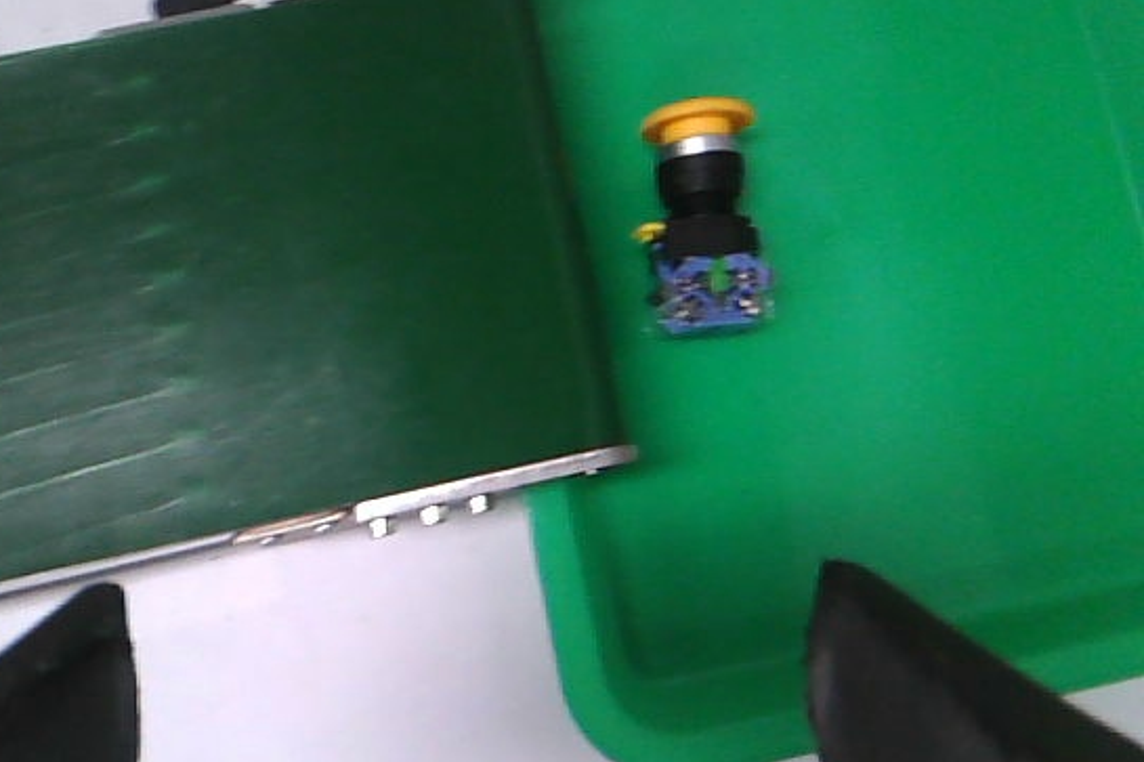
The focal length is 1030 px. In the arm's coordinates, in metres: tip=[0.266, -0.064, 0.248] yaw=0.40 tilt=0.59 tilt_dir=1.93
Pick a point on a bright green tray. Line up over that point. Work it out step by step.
Bright green tray: at (930, 420)
Going straight down, the gripper lands at: (469, 628)
Error right in the image: about 0.161 m
Error up in the image: about 0.068 m
Image right, in the arm's axes = (cos(yaw), sin(yaw)) = (cos(0.40), sin(0.40)) = (0.921, 0.389)
Image up, in the arm's axes = (-sin(yaw), cos(yaw)) = (-0.389, 0.921)
Move = error right * image right + error up * image up = 0.161 * (0.921, 0.389) + 0.068 * (-0.389, 0.921) = (0.122, 0.125) m
Target = tip + move = (0.266, -0.064) + (0.122, 0.125) = (0.388, 0.061) m
Distance to move = sqrt(0.122^2 + 0.125^2) = 0.175 m
Lined up already (within 0.02 m)? 0.175 >= 0.02, so no
